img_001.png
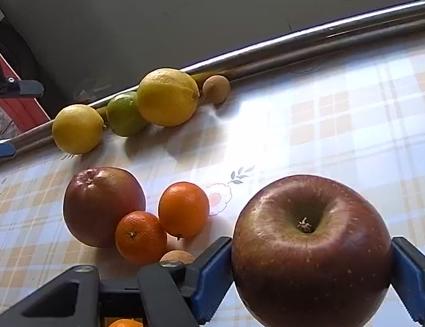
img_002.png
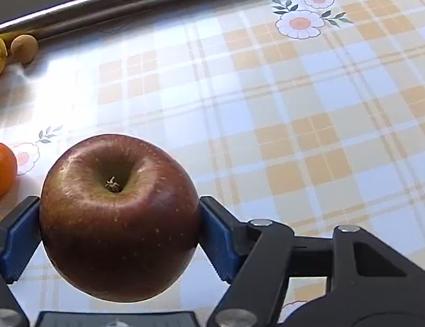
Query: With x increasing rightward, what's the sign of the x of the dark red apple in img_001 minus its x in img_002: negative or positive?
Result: positive
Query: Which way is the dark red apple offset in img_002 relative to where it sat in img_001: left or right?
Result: left
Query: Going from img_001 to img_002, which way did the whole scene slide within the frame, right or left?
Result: left
